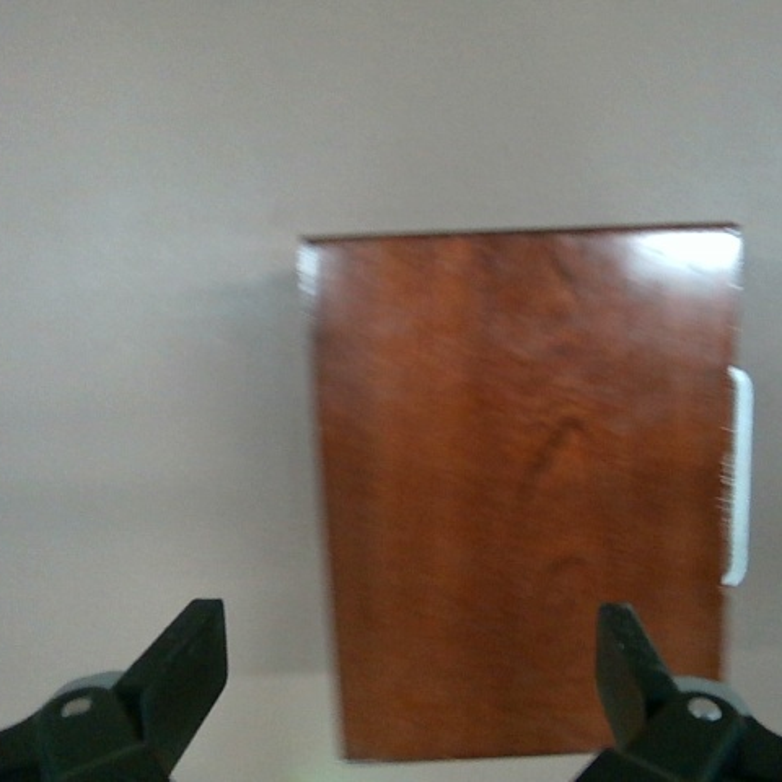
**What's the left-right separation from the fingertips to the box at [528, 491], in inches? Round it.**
2 inches to the right or so.

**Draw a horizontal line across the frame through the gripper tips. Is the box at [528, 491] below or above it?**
In the frame, the box at [528, 491] is above the gripper tips.

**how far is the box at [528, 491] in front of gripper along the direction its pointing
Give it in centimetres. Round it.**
The box at [528, 491]: 23 centimetres.

